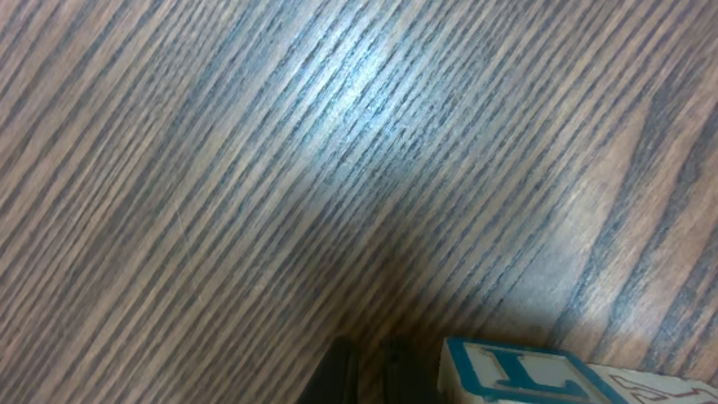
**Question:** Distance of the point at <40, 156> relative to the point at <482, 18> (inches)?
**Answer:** 4.5 inches

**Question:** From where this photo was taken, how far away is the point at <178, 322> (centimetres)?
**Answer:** 10.4 centimetres

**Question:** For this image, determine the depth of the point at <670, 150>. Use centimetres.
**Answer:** 9.2 centimetres

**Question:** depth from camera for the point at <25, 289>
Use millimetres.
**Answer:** 107 millimetres

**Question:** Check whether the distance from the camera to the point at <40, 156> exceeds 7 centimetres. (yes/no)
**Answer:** yes

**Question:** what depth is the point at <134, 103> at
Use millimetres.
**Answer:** 104 millimetres

